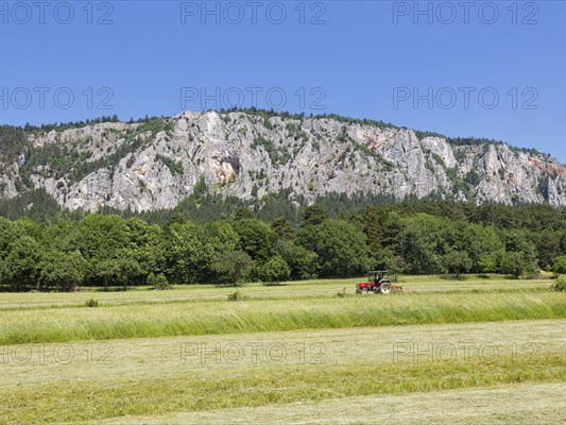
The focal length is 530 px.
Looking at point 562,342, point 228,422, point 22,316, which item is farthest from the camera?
point 22,316

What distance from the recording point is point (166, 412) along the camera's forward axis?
12.8 m

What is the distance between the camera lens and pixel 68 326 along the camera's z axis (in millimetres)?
28878

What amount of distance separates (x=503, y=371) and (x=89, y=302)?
32778 mm

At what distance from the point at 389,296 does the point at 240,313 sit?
478 inches

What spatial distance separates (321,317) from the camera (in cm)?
3212

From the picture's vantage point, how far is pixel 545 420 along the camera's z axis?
11442 millimetres

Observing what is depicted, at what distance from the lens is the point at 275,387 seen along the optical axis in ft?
49.7

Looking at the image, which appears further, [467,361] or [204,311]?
[204,311]

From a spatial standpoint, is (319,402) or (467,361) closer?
(319,402)

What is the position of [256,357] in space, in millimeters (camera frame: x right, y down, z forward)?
(-1041, 5698, 20705)

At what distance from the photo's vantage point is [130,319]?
1192 inches

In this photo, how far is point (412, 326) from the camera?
31.0 metres

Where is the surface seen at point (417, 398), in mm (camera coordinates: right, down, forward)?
(3505, 4848, 13691)

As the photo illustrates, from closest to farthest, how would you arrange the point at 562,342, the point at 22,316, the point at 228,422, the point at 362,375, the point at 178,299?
the point at 228,422, the point at 362,375, the point at 562,342, the point at 22,316, the point at 178,299

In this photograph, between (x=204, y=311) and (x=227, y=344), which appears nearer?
(x=227, y=344)

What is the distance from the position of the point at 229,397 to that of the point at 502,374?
860cm

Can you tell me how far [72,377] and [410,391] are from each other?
1087cm

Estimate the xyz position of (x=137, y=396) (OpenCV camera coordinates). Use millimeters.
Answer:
(-3931, 4984, 14260)

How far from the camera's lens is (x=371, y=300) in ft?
117

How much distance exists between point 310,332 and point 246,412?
56.3 ft

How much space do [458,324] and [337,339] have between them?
993 centimetres

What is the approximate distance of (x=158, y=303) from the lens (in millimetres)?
41934
